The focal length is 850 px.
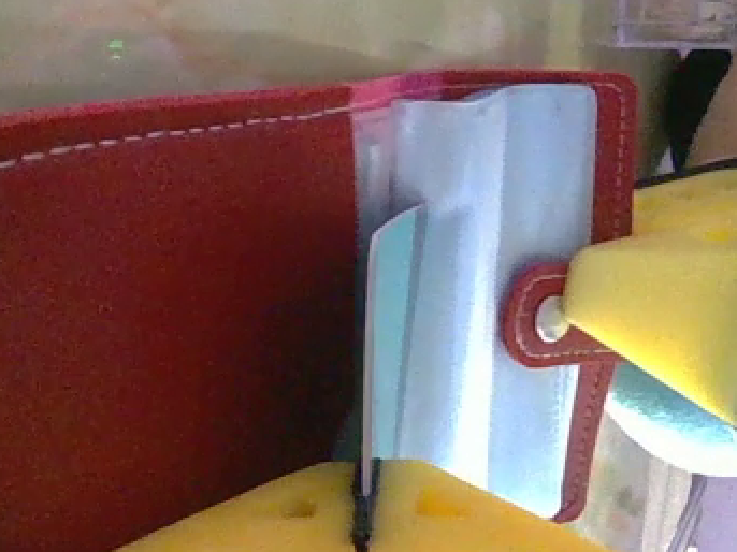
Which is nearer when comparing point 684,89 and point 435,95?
point 435,95

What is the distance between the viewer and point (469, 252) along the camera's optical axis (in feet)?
0.46

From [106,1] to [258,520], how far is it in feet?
0.16

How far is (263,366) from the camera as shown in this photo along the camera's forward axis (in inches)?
3.98

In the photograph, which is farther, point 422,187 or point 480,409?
point 480,409

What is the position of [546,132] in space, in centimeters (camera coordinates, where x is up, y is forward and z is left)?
(2.6, 15.2, -3.2)

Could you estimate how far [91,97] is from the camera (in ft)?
0.26

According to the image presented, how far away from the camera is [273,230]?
0.320 ft

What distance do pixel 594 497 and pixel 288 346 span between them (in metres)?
0.26

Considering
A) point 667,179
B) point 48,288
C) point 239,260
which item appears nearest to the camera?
point 48,288

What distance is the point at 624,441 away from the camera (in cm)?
37.2

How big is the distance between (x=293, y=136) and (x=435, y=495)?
4.3cm

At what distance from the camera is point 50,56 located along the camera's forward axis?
0.07 meters

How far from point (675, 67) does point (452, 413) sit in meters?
0.23

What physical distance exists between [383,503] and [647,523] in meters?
0.45

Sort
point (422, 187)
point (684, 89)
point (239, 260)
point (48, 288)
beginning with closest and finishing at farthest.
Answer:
point (48, 288), point (239, 260), point (422, 187), point (684, 89)

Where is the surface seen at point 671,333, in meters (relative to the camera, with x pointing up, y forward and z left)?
(-0.011, 0.161, -0.057)

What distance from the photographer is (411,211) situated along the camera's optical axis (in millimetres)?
125

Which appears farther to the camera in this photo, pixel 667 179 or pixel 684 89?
pixel 684 89

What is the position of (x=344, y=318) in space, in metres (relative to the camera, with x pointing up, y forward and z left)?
(-0.006, 0.116, 0.003)

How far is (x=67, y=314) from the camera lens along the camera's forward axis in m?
0.07

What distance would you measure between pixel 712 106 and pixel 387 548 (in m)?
0.28

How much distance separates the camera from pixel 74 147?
72mm
